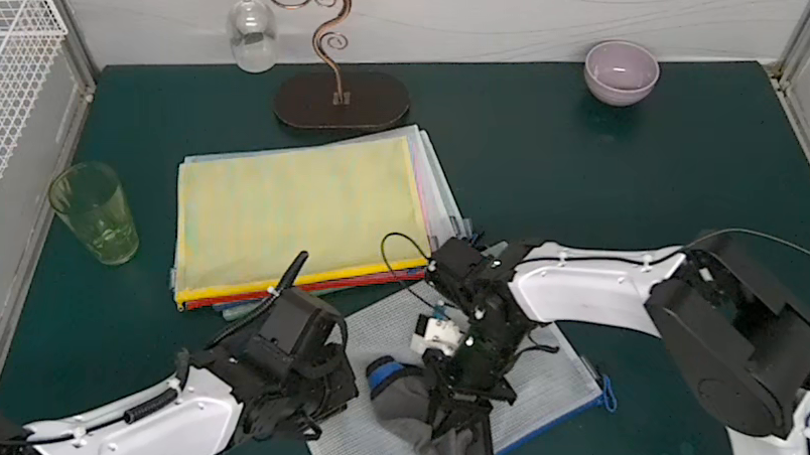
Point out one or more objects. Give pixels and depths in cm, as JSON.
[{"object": "purple bowl", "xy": [619, 72], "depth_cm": 120.2}, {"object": "bronze scroll stand", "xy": [311, 104], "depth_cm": 118.0}]
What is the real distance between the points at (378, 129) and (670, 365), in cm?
66.9
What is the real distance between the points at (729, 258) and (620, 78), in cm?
67.9
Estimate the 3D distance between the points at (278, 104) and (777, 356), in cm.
83.5
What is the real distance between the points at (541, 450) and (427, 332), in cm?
18.6
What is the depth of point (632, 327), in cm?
60.1
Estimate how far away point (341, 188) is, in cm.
108.8
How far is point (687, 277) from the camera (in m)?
0.570
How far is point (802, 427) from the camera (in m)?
0.560
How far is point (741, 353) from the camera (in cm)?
52.9
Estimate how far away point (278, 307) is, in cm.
71.1
